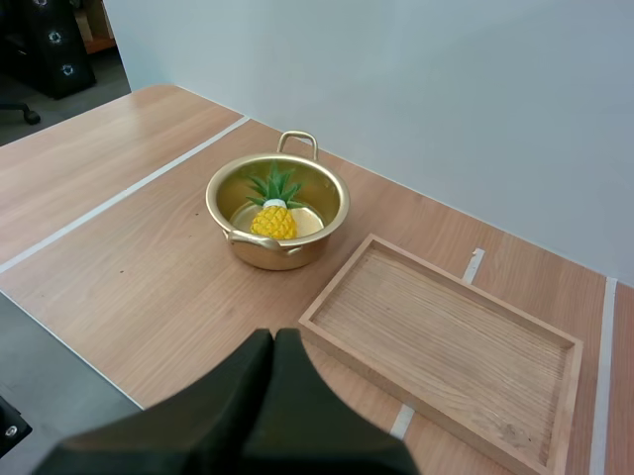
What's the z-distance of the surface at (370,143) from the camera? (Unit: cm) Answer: Roughly 58.3 cm.
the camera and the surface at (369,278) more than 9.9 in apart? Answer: Yes.
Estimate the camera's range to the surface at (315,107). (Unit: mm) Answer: Roughly 599 mm.
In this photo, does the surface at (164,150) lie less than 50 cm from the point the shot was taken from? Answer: No.
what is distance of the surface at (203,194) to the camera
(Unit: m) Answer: Roughly 0.538 m.
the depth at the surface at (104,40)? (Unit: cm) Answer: Roughly 217.3 cm.
